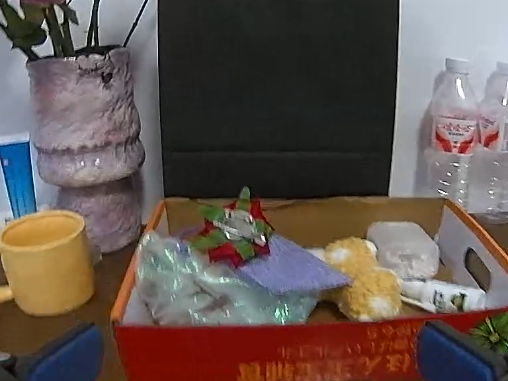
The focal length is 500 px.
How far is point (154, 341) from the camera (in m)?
0.333
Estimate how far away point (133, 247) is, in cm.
59.1
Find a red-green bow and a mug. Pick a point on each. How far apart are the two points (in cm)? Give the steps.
Red-green bow: at (236, 233), depth: about 39.0 cm
Mug: at (47, 263), depth: about 43.5 cm
Offset across the image: about 18.4 cm
Depth offset = 43.5 - 39.0 = 4.5 cm
Total distance = sqrt(offset across the image^2 + depth offset^2) = sqrt(18.4^2 + 4.5^2) = 18.9 cm
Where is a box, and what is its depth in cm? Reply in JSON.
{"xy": [325, 359], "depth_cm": 34.5}
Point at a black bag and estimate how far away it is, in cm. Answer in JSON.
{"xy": [279, 78], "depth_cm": 49.8}
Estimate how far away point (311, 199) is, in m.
0.542
